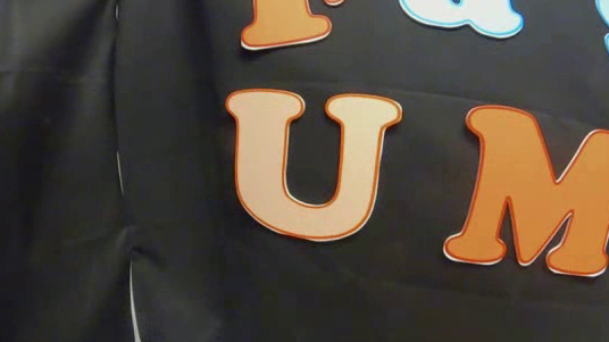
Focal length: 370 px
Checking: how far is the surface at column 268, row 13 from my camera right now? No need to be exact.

0.68 metres or so.

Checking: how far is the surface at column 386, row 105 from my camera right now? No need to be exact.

0.60 metres or so.

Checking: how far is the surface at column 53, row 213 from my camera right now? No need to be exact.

0.59 metres or so.

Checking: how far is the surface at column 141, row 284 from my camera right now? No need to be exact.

0.82 metres or so.

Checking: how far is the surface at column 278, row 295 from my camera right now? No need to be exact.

0.71 metres or so.

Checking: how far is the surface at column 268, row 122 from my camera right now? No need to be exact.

0.68 metres or so.

